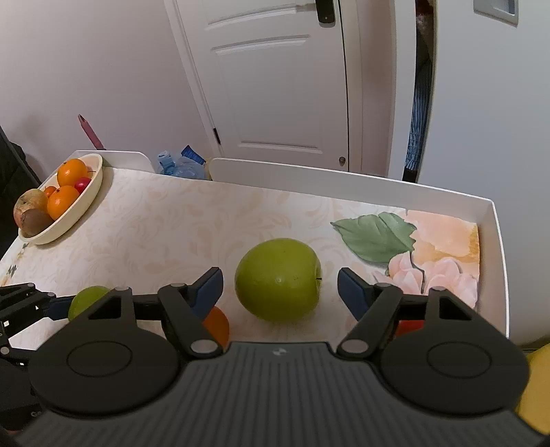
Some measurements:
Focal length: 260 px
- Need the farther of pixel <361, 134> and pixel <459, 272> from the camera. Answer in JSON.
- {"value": "pixel <361, 134>"}
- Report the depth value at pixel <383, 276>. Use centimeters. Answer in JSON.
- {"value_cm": 17.3}
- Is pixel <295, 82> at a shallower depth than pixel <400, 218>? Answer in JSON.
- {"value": false}
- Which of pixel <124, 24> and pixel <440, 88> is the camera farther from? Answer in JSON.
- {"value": "pixel <124, 24>"}
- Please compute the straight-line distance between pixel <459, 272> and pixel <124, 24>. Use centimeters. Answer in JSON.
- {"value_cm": 132.0}
